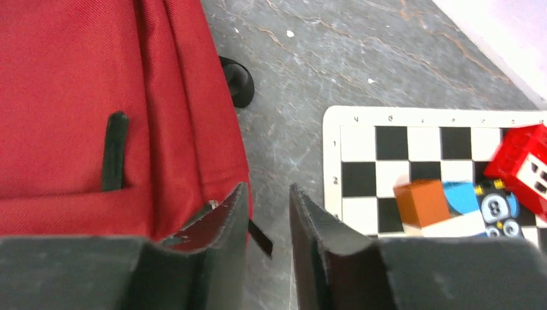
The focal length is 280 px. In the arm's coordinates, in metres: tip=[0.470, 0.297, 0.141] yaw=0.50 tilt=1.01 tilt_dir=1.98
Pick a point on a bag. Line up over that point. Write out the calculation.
Bag: at (111, 67)
Going straight down, the gripper lands at: (252, 188)
Offset right in the image ≈ -0.094 m
Offset up in the image ≈ 0.071 m
Image right, in the arm's axes = (cos(yaw), sin(yaw)) = (cos(0.50), sin(0.50)) = (0.878, 0.479)
Image up, in the arm's axes = (-sin(yaw), cos(yaw)) = (-0.479, 0.878)
Move = offset right × image right + offset up × image up = -0.094 × (0.878, 0.479) + 0.071 × (-0.479, 0.878) = (-0.117, 0.017) m
Target = tip + move = (0.470, 0.297) + (-0.117, 0.017) = (0.353, 0.314) m
Length of the move = √((-0.117)² + 0.017²) = 0.118 m
Lined up before the move (within 0.02 m)? 0.118 ≥ 0.02, so no
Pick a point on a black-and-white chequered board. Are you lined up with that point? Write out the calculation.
Black-and-white chequered board: at (392, 145)
Going straight down, the gripper lands at: (252, 188)
Offset right in the image ≈ 0.145 m
Offset up in the image ≈ 0.044 m
Image right, in the arm's axes = (cos(yaw), sin(yaw)) = (cos(0.50), sin(0.50)) = (0.878, 0.479)
Image up, in the arm's axes = (-sin(yaw), cos(yaw)) = (-0.479, 0.878)
Move = offset right × image right + offset up × image up = 0.145 × (0.878, 0.479) + 0.044 × (-0.479, 0.878) = (0.106, 0.108) m
Target = tip + move = (0.470, 0.297) + (0.106, 0.108) = (0.576, 0.405) m
Length of the move = √(0.106² + 0.108²) = 0.151 m
Lined up (within 0.02 m)? 0.151 ≥ 0.02, so no
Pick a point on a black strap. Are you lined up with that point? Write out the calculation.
Black strap: at (238, 75)
Going straight down, the gripper lands at: (252, 188)
Offset right in the image ≈ -0.016 m
Offset up in the image ≈ 0.100 m
Image right, in the arm's axes = (cos(yaw), sin(yaw)) = (cos(0.50), sin(0.50)) = (0.878, 0.479)
Image up, in the arm's axes = (-sin(yaw), cos(yaw)) = (-0.479, 0.878)
Move = offset right × image right + offset up × image up = -0.016 × (0.878, 0.479) + 0.100 × (-0.479, 0.878) = (-0.062, 0.080) m
Target = tip + move = (0.470, 0.297) + (-0.062, 0.080) = (0.408, 0.377) m
Length of the move = √((-0.062)² + 0.080²) = 0.101 m
Lined up (within 0.02 m)? 0.101 ≥ 0.02, so no
